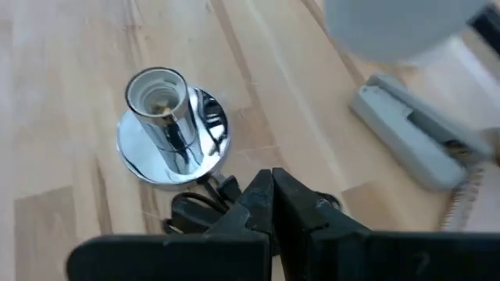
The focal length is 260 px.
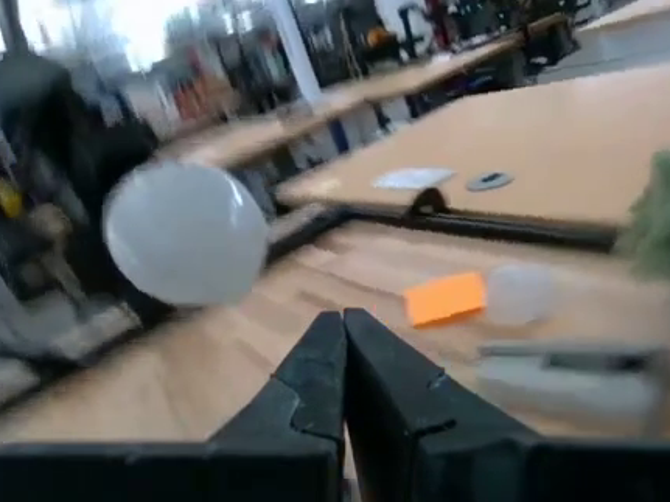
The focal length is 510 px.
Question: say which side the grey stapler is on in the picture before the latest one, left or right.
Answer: Right.

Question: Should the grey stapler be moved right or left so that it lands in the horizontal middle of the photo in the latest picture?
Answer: Left.

